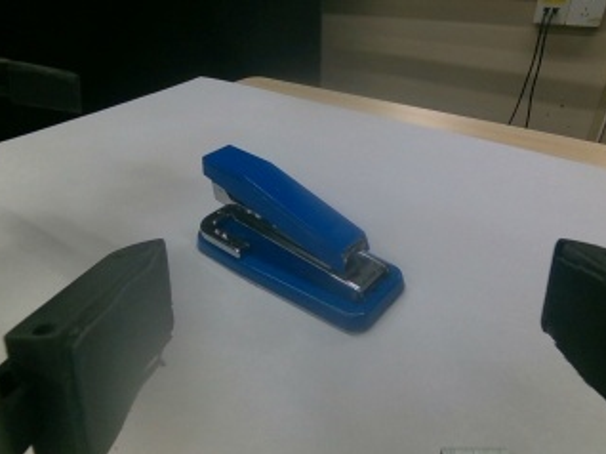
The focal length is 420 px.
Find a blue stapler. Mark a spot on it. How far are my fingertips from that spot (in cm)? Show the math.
Where the fingertips would meet: pixel (350, 252), depth ≈ 11.2 cm
Blue stapler: pixel (277, 235), depth ≈ 24.0 cm
Forward = object depth - fingertip depth = 24.0 - 11.2 = 12.8 cm
Right of the fingertips ≈ -3.2 cm
Down from the fingertips ≈ -0.2 cm
Straight-line distance = √(forward² + right² + down²) = √(12.8² + (-3.2)² + (-0.2)²) = 13.2 cm
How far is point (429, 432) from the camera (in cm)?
16.5
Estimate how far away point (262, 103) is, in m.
0.502
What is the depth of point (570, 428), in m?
0.163
